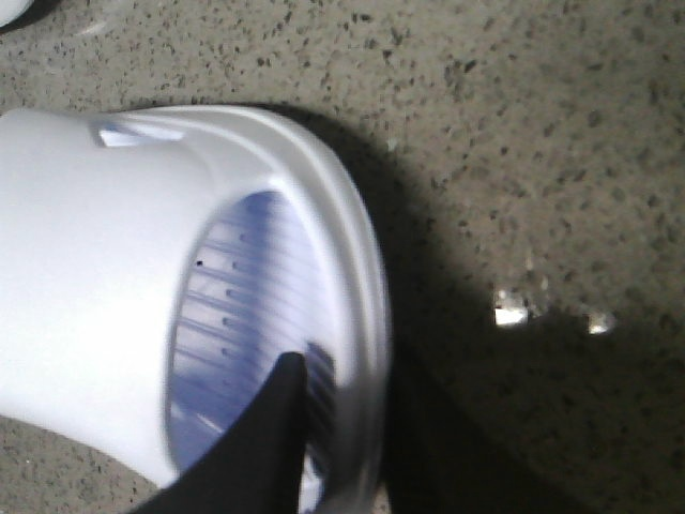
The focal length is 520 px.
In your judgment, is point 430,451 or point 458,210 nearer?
point 430,451

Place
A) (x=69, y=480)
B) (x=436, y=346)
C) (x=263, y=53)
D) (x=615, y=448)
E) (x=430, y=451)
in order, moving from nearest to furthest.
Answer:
(x=430, y=451)
(x=615, y=448)
(x=436, y=346)
(x=263, y=53)
(x=69, y=480)

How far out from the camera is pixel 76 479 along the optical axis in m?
0.23

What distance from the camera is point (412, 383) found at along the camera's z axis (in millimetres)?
90

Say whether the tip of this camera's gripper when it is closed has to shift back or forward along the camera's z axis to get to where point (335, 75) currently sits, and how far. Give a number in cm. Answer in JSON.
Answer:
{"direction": "forward", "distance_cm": 2.7}

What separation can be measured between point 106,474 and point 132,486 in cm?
1.8

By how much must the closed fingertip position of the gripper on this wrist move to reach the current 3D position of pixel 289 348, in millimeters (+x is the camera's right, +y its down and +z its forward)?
(-14, -8, 3)

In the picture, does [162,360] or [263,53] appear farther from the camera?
[263,53]

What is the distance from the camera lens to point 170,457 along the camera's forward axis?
0.12 m

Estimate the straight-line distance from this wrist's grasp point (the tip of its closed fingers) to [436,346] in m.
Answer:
0.03

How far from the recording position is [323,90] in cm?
14.6

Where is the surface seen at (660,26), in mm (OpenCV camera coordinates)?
(60, -42, 100)

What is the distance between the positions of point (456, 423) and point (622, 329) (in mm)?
48

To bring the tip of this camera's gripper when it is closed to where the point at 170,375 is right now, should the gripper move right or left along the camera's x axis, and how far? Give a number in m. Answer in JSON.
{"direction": "left", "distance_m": 0.038}

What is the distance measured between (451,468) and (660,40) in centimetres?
8.8

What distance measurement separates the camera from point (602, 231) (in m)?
0.11

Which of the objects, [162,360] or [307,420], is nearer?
[307,420]

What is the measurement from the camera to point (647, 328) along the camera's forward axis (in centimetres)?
10.2

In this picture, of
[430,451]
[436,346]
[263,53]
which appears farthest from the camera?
[263,53]

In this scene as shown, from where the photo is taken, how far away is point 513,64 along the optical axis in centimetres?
11.6

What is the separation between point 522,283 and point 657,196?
0.03 metres

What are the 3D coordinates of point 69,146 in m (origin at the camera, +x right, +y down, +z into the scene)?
(-0.069, -0.025, 0.131)

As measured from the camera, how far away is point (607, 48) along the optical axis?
0.346ft

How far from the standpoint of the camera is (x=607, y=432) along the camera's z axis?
4.19 inches

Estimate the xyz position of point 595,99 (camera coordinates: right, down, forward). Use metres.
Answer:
(0.050, -0.030, 0.107)

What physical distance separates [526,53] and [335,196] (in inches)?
2.07
